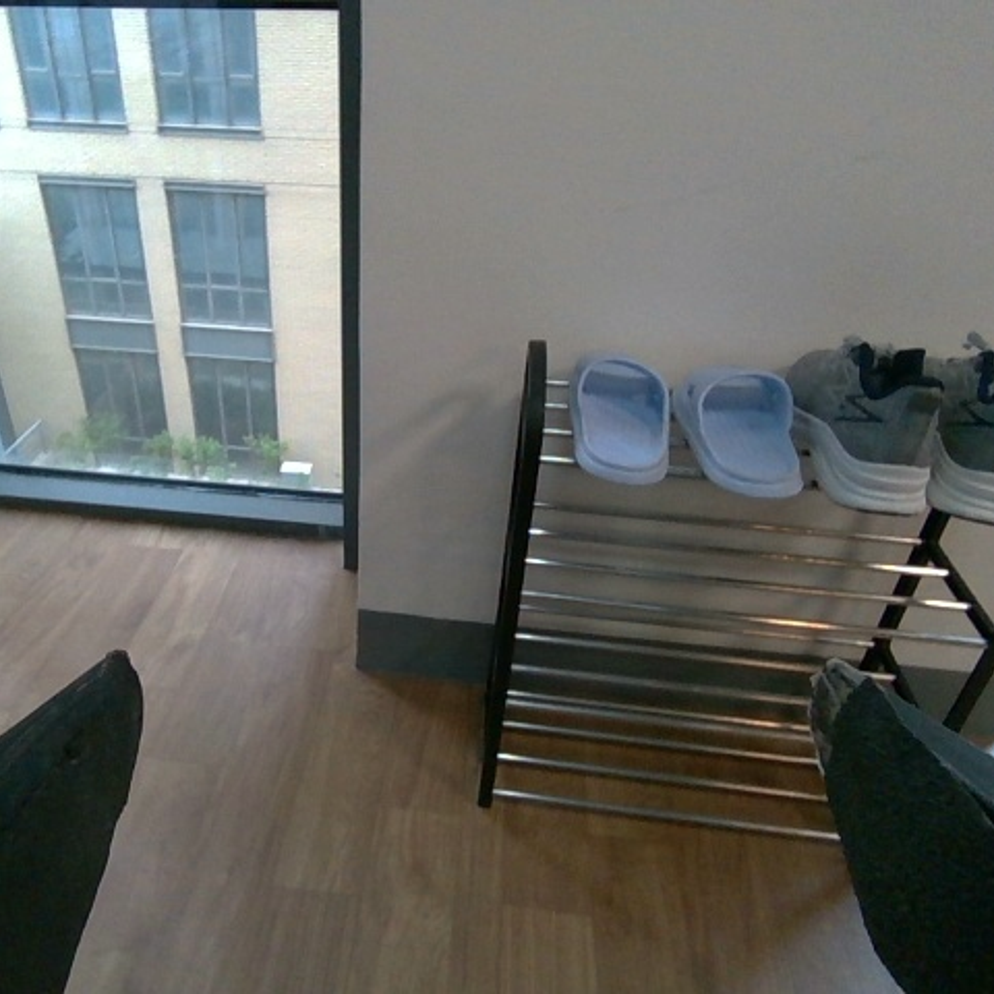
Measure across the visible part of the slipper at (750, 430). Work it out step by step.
Real size ≈ 9.5 cm
Opposite edges: (688, 439), (789, 426)
Size in pixels = √((789 - 688)² + (439 - 426)²) = 102 px
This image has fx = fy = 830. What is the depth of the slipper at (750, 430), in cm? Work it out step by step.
Distance from the camera = focal length × real size / size in pixels = 830 × 9.5 / 102 = 77.3 cm
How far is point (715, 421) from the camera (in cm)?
76.8
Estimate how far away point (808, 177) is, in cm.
76.0
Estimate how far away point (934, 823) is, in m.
0.078
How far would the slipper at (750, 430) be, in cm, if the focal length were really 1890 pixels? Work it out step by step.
Distance from the camera = focal length × real size / size in pixels = 1890 × 9.5 / 102 = 176.0 cm
